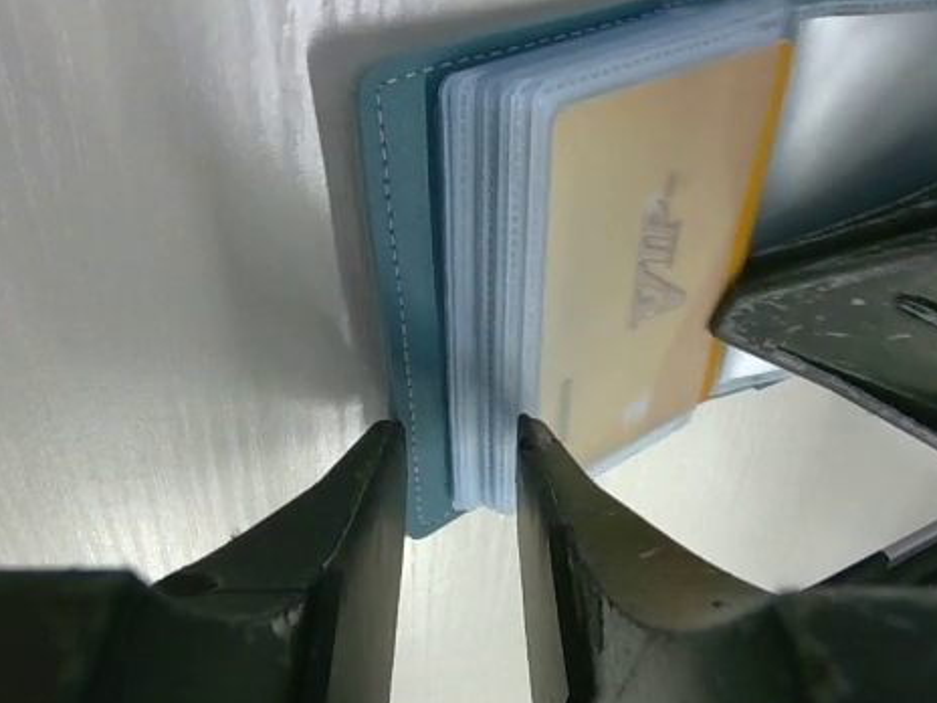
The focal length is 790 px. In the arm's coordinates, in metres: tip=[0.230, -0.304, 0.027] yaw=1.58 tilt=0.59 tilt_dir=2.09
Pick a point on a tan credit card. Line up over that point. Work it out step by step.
Tan credit card: at (657, 160)
Spot straight below the gripper: (451, 430)
Error right in the picture ≈ 0.036 m
Error up in the picture ≈ 0.049 m
Picture right, in the arm's axes = (cos(yaw), sin(yaw)) = (cos(1.58), sin(1.58)) = (-0.009, 1.000)
Picture up, in the arm's axes = (-sin(yaw), cos(yaw)) = (-1.000, -0.009)
Move = error right × picture right + error up × picture up = 0.036 × (-0.009, 1.000) + 0.049 × (-1.000, -0.009) = (-0.049, 0.036) m
New position = tip + move = (0.230, -0.304) + (-0.049, 0.036) = (0.181, -0.268) m
Distance to move = √((-0.049)² + 0.036²) = 0.061 m
Lined up before the move (within 0.02 m)? 0.061 ≥ 0.02, so no
